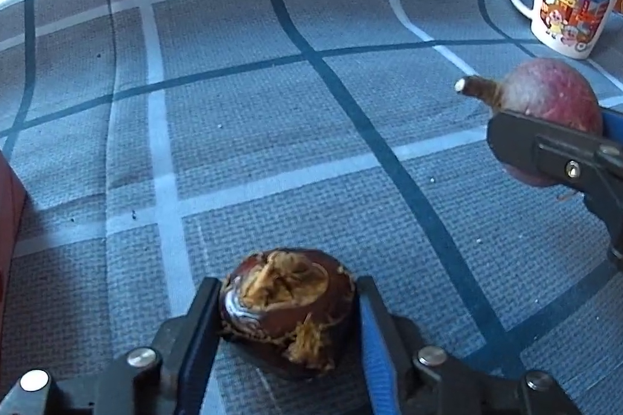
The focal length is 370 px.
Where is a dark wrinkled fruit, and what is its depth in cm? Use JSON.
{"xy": [286, 302], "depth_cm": 9.9}
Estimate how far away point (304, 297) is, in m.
0.100
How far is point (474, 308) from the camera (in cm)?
12.5
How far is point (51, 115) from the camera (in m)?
0.205
